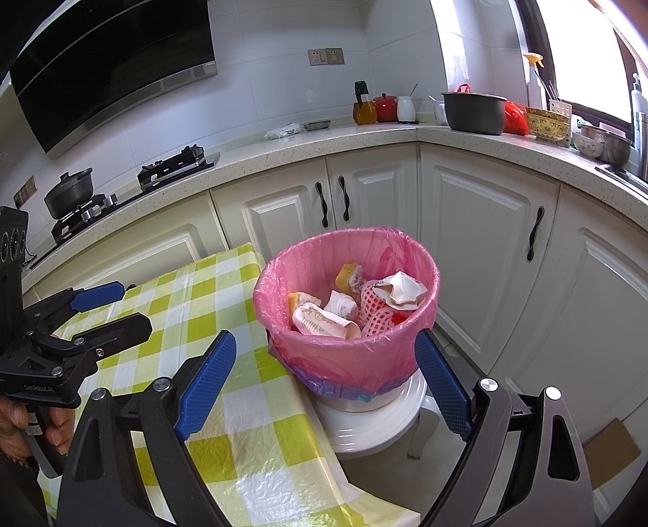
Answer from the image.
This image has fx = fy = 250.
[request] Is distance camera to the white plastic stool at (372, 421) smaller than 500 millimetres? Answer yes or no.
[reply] yes
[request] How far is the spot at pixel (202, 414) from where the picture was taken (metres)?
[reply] 0.076 metres
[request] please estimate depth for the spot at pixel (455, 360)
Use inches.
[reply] 3.3 inches
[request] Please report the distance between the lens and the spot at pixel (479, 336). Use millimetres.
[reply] 675 millimetres
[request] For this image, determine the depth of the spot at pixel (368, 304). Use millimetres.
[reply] 377 millimetres
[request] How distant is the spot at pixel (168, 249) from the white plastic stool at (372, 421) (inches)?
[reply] 23.5 inches
